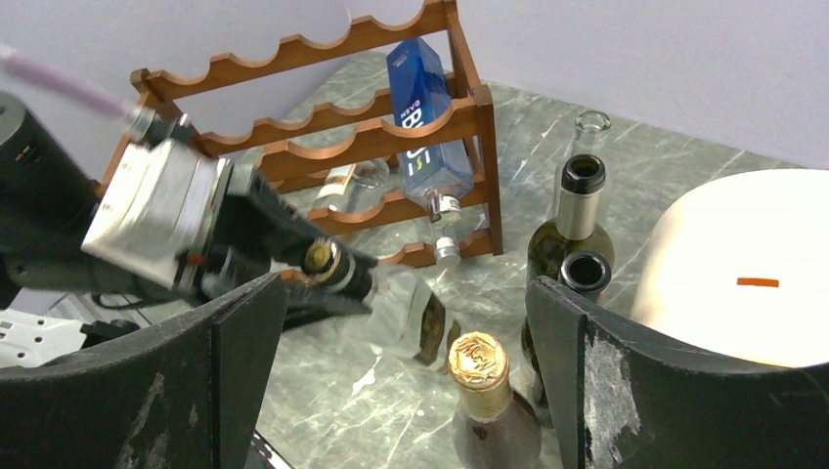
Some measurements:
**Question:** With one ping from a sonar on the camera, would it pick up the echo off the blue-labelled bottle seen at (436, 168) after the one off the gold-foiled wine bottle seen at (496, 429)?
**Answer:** yes

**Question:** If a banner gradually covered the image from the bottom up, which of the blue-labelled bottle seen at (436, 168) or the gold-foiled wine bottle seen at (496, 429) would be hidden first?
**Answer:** the gold-foiled wine bottle

